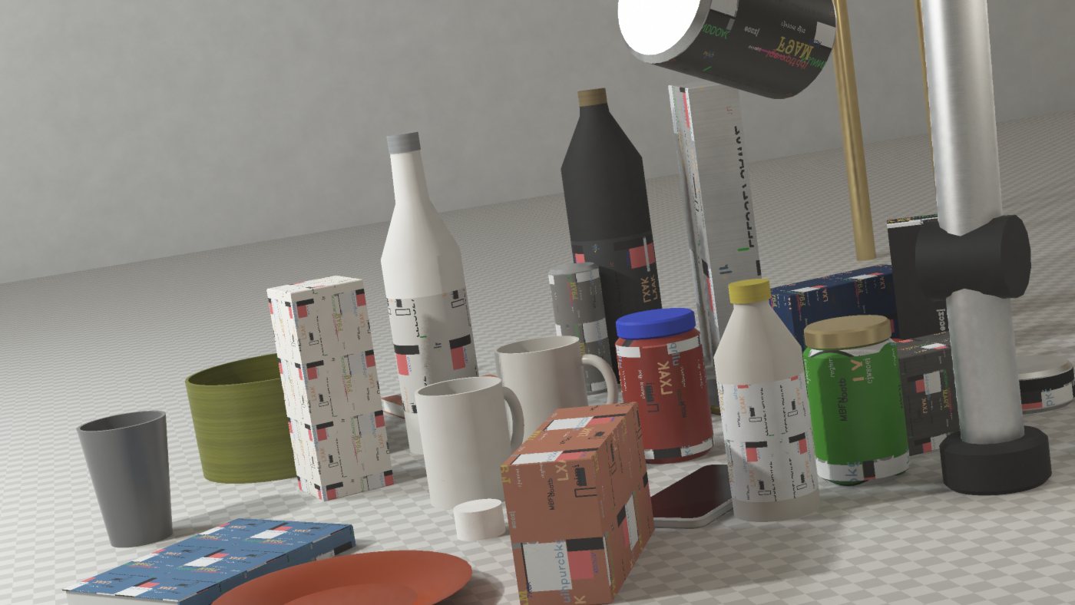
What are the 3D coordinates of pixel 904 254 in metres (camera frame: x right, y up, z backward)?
(0.337, 0.044, -1.680)

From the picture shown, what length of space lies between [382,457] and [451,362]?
5.48 inches

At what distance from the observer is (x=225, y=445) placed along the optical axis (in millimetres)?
1713

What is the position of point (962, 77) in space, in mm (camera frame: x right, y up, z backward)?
(301, 159, -1294)

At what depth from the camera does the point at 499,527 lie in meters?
1.398

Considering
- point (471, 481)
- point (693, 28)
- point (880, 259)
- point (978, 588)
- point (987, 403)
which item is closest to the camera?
point (693, 28)

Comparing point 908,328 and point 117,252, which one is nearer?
point 908,328

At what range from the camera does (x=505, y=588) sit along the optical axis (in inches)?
49.49

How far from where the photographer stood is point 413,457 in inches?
67.68

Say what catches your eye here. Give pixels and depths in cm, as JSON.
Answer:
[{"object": "can", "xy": [582, 315], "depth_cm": 188.6}, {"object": "box", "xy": [578, 505], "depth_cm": 118.2}]

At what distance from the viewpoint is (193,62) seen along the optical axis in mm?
4320

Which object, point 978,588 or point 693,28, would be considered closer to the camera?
point 693,28

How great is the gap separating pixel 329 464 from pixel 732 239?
498 mm

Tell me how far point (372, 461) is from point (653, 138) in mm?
3102

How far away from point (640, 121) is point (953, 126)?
3.334m

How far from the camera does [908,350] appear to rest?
1478mm

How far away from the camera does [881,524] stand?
1284 mm

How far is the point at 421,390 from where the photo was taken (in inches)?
60.34
